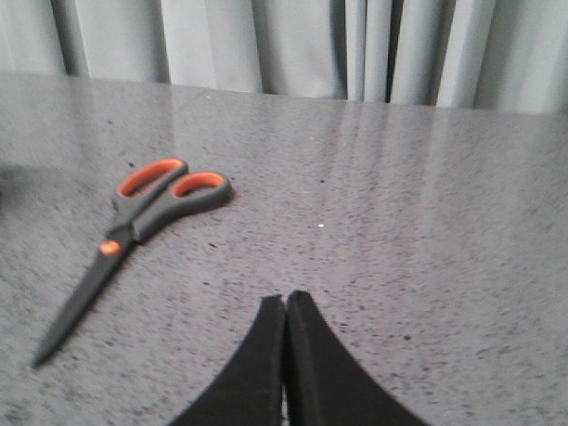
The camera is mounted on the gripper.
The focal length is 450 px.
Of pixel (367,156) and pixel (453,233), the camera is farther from pixel (367,156).
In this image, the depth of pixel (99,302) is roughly 0.236 m.
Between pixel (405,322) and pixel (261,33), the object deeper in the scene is pixel (261,33).
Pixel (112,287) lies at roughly 0.246 m from the camera.
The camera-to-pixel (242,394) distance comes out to 0.072 m.
